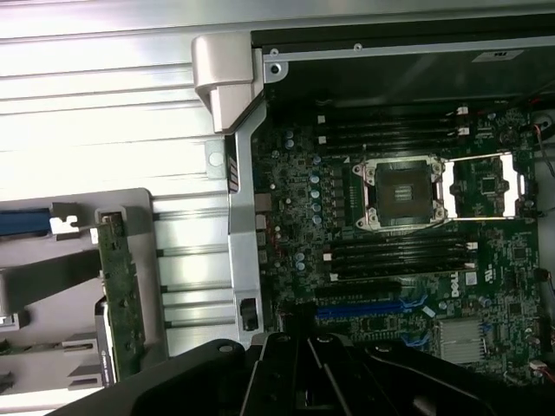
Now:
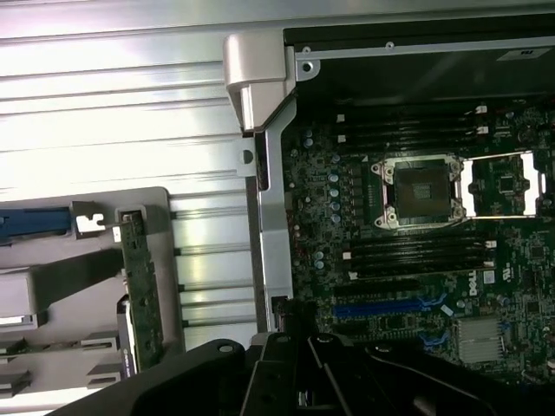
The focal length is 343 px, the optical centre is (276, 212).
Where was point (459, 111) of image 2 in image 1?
[440, 112]
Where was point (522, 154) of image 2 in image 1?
[501, 156]
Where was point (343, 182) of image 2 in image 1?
[325, 183]
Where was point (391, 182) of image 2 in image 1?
[372, 183]
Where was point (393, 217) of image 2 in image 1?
[374, 218]
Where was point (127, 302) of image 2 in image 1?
[105, 304]
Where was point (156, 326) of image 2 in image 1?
[137, 327]
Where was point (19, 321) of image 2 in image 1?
[1, 322]
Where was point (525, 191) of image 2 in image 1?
[505, 193]
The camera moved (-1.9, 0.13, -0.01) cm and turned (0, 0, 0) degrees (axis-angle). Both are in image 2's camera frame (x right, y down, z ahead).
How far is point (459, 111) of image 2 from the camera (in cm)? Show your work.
In image 1: (440, 112)
Lens distortion: small
Corrected for the turn = (440, 112) rotated by (0, 0, 0) degrees = (440, 112)
Shift in x = 440 - 459 = -19 px
Pixels from centre = 440 - 276 = 164 px
Depth = (focal length * move right - pixels from centre * move ahead) / shift = (343 * (-1.9) - 164 * (-0.01)) / (-19) = (-651.7 - (-1.64)) / (-19) = -650.06 / (-19) = 34.2 cm
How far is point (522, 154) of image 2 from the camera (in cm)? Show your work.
In image 1: (501, 156)
Lens distortion: small
Corrected for the turn = (501, 156) rotated by (0, 0, 0) degrees = (501, 156)
Shift in x = 501 - 522 = -21 px
Pixels from centre = 501 - 276 = 225 px
Depth = (focal length * move right - pixels from centre * move ahead) / shift = (343 * (-1.9) - 225 * (-0.01)) / (-21) = (-651.7 - (-2.25)) / (-21) = -649.45 / (-21) = 30.9 cm
